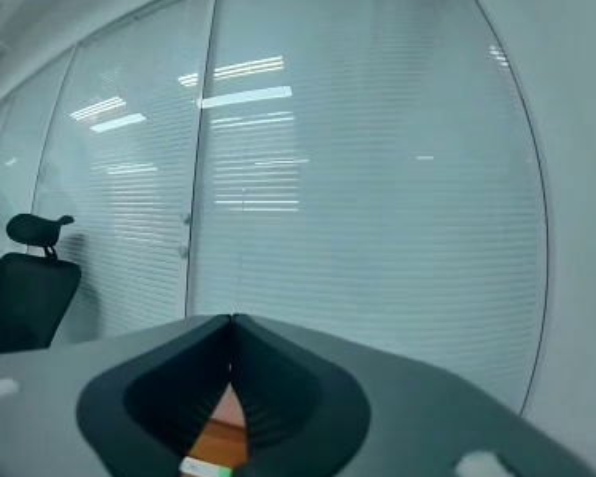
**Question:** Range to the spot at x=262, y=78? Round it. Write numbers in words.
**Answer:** sixty-four centimetres

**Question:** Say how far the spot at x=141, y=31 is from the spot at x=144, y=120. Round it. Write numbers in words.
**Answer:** fifty-four centimetres

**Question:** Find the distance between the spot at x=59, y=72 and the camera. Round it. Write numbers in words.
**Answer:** seventy-seven centimetres

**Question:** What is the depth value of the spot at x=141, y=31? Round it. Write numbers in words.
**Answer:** seventy centimetres

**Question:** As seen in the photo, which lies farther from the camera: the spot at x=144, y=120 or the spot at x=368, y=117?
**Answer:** the spot at x=144, y=120

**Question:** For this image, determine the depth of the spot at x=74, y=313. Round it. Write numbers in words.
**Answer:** seventy-seven centimetres

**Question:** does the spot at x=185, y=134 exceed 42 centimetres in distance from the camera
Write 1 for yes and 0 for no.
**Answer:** 1

